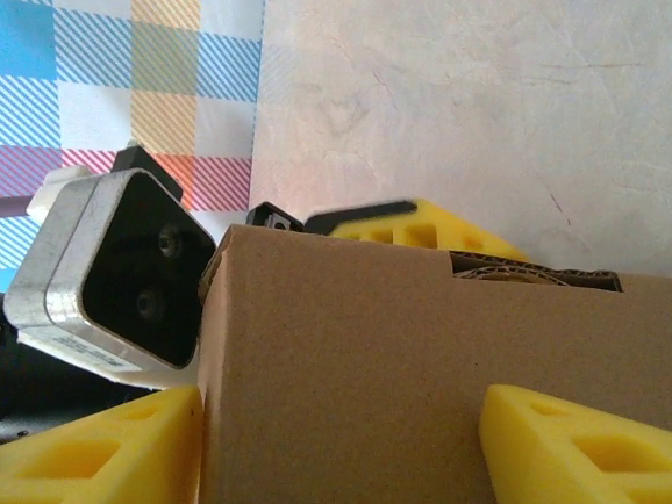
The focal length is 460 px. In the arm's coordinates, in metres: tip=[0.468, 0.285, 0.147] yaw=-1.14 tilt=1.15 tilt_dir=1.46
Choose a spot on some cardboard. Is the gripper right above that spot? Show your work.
Cardboard: at (351, 359)
Spot straight below the gripper: (344, 411)
Error right in the image ≈ -0.001 m
Error up in the image ≈ 0.010 m
Image right, in the arm's axes = (cos(yaw), sin(yaw)) = (cos(-1.14), sin(-1.14)) = (0.418, -0.909)
Image up, in the arm's axes = (-sin(yaw), cos(yaw)) = (0.909, 0.418)
Move = error right * image right + error up * image up = -0.001 * (0.418, -0.909) + 0.010 * (0.909, 0.418) = (0.009, 0.005) m
Target = tip + move = (0.468, 0.285) + (0.009, 0.005) = (0.477, 0.290) m
Length of the move = sqrt(0.009^2 + 0.005^2) = 0.010 m
Lined up (within 0.02 m)? 0.010 < 0.02, so yes
